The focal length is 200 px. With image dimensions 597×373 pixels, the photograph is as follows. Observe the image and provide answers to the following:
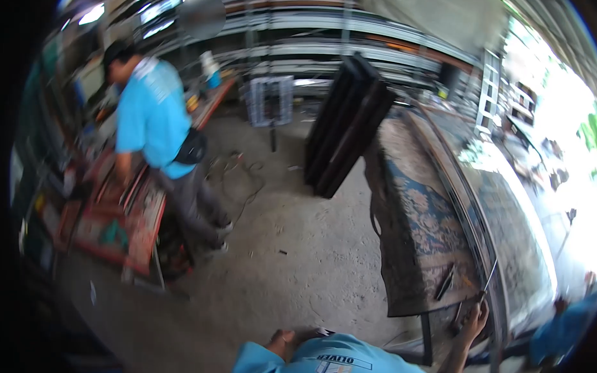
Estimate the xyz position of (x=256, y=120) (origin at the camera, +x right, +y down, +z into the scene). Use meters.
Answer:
(-0.579, -0.876, 2.528)

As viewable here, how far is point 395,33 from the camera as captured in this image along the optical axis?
5.365ft

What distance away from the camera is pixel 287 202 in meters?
1.693

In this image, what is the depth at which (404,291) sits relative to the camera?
681 mm

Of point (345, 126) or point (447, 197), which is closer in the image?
point (447, 197)

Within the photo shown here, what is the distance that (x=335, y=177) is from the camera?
5.093ft

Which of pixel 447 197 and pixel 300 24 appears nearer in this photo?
pixel 447 197

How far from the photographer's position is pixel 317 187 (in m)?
1.704

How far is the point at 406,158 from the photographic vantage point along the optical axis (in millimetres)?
1040

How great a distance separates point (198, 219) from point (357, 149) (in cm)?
121.3

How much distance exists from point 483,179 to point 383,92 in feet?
3.012

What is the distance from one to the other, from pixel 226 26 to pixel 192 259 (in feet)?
8.346

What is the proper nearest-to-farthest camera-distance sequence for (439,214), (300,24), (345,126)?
(439,214)
(345,126)
(300,24)

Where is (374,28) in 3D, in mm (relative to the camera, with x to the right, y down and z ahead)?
(829, -1836, 1621)

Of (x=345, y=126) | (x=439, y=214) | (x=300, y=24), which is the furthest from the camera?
(x=300, y=24)

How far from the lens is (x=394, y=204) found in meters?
0.886

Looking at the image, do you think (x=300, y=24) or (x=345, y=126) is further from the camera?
(x=300, y=24)

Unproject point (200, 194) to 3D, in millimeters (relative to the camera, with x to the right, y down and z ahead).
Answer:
(-616, 54, 1136)

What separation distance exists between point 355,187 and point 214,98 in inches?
59.56

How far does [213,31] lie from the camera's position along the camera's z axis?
0.531 meters

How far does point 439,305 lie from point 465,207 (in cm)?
54.5

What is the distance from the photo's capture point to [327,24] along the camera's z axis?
5.180ft

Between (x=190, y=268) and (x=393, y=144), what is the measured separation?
170.8cm
